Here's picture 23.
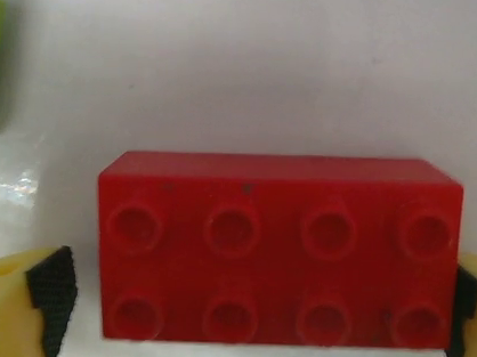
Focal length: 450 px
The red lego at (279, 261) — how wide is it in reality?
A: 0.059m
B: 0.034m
B
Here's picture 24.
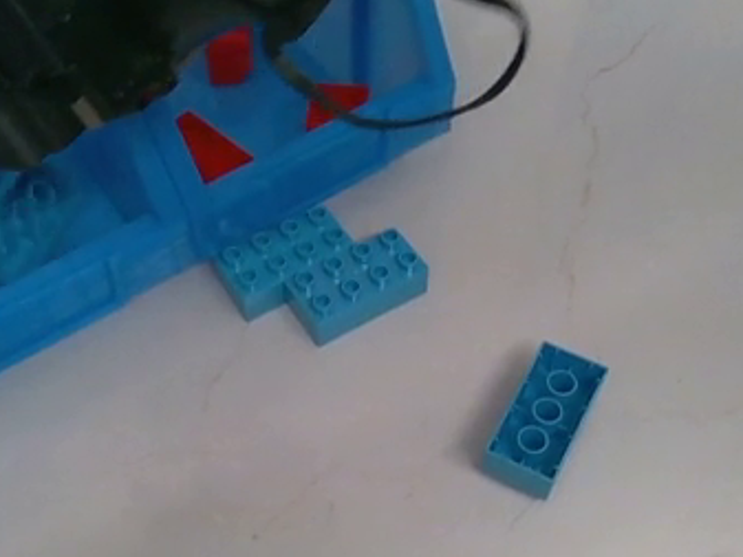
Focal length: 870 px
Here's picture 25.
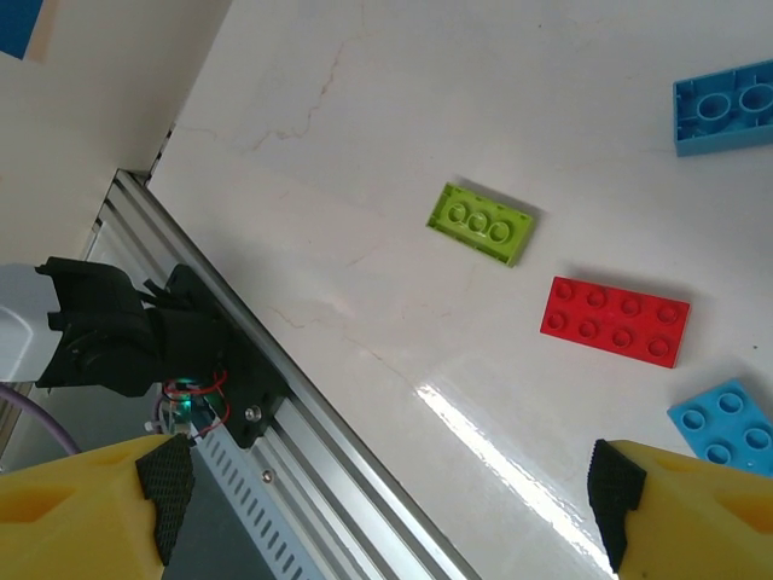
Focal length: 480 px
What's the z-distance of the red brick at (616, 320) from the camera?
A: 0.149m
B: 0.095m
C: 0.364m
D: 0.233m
D
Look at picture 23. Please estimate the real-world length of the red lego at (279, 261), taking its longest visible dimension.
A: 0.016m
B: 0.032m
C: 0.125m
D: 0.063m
D
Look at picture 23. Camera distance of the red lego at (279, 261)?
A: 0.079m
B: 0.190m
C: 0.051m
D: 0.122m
A
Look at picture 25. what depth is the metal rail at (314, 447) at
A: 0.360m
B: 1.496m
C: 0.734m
A
